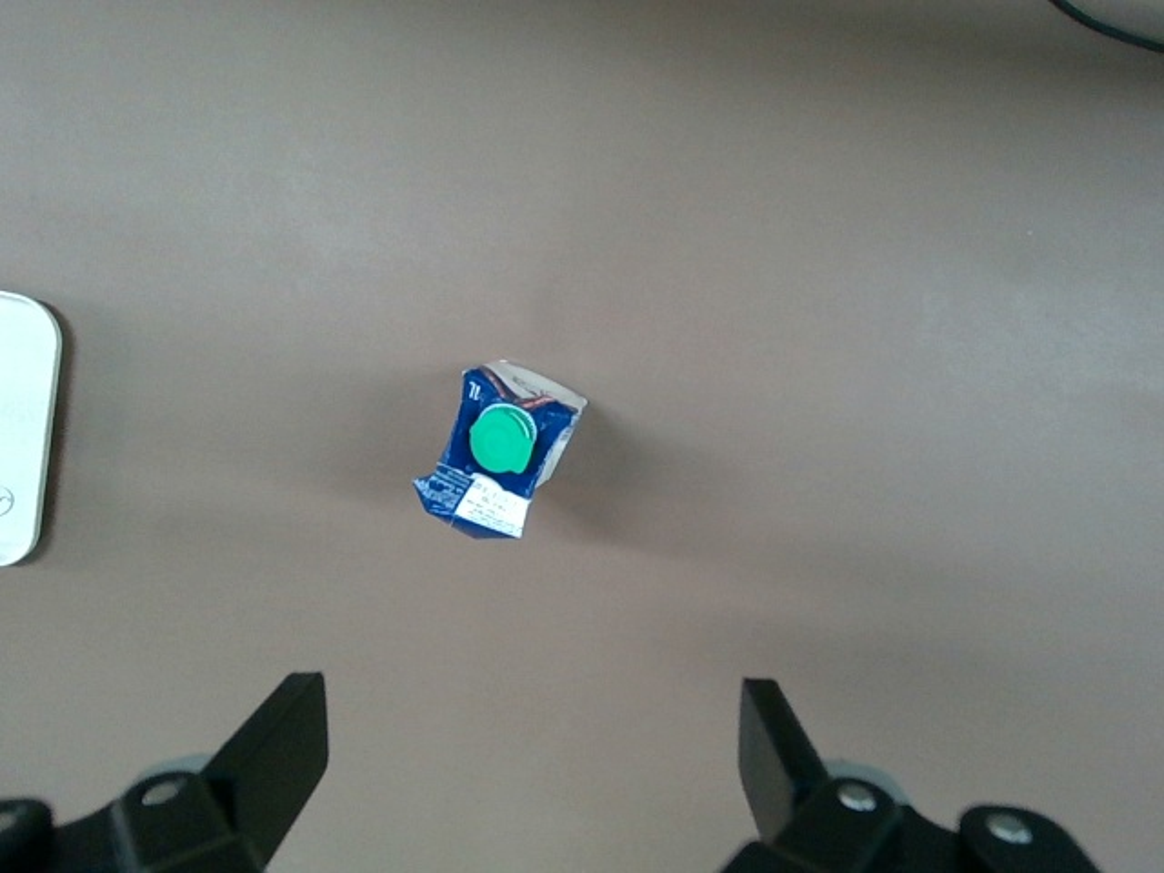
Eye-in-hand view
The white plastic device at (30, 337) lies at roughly 54.4 cm from the camera.
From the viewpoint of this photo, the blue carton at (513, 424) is 34.4 cm away.
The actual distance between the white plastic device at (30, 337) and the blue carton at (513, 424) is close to 45.2 cm.
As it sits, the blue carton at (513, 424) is 20.5 cm tall.
